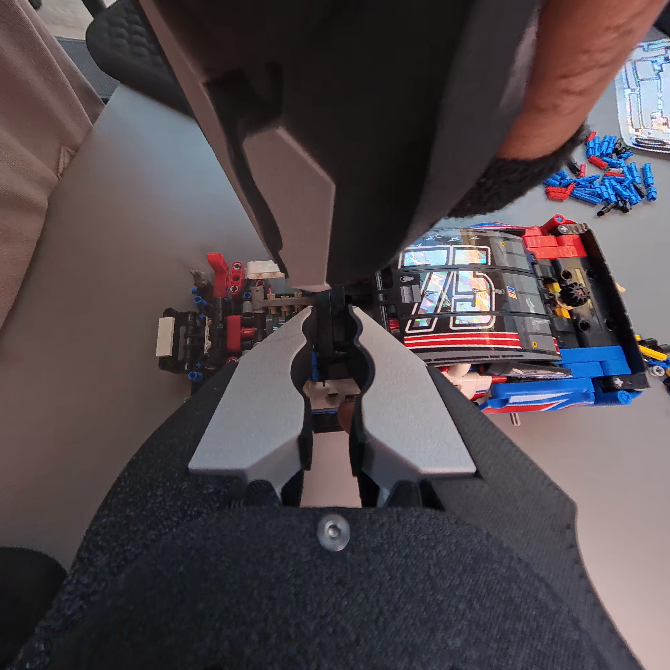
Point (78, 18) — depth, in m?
1.33 m

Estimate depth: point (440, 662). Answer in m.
0.04 m

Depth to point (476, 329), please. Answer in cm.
13 cm

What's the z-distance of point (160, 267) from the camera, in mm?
210 mm

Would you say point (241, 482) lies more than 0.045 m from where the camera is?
Yes

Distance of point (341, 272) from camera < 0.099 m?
Yes

